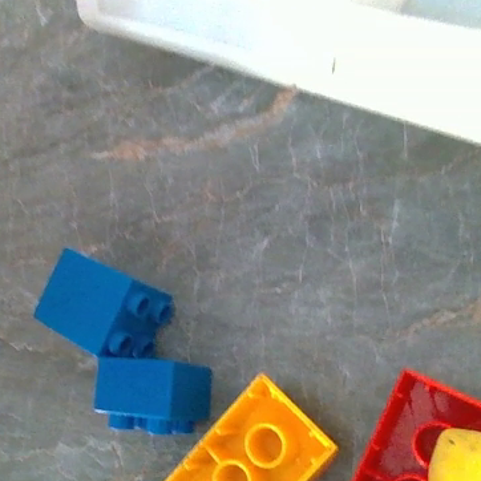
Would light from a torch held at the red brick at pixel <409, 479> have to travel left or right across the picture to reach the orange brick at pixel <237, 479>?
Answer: left
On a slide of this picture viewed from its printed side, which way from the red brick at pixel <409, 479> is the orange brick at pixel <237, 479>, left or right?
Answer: left
